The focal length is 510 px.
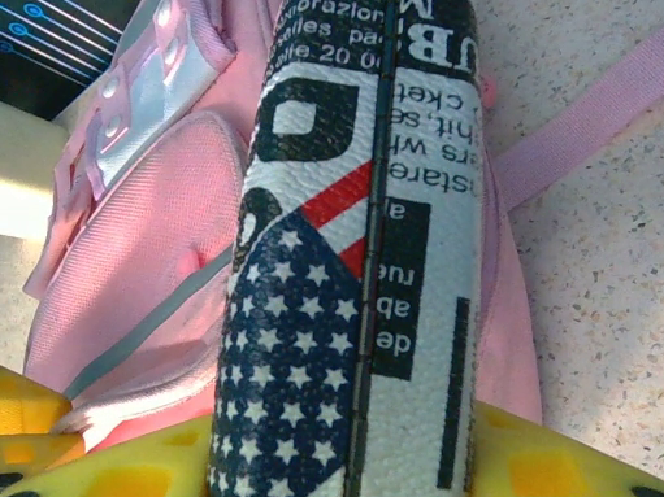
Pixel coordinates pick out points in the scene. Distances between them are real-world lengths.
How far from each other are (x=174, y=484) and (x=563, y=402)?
20.0 cm

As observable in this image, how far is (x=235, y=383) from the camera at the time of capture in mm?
62

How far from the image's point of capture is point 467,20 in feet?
0.245

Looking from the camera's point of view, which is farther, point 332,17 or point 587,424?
point 587,424

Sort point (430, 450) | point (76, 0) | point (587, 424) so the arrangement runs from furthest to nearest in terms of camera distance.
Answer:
1. point (76, 0)
2. point (587, 424)
3. point (430, 450)

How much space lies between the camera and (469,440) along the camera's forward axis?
0.209 ft

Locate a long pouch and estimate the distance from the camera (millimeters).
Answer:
(357, 188), 66 millimeters

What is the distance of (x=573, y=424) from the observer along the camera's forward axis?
216 millimetres

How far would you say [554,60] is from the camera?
25.3cm

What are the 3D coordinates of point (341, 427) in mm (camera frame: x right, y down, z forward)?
(1, 21, 60)

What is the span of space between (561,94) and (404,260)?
22.3 centimetres

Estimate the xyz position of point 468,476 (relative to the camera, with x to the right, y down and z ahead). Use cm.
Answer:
(1.7, 2.9, 6.4)

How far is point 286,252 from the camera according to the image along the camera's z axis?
0.064m

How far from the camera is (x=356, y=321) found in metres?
0.063

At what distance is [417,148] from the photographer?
6.9 cm

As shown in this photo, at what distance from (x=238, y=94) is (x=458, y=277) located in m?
0.211

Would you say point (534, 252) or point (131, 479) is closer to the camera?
point (131, 479)

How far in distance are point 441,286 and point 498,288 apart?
129 millimetres
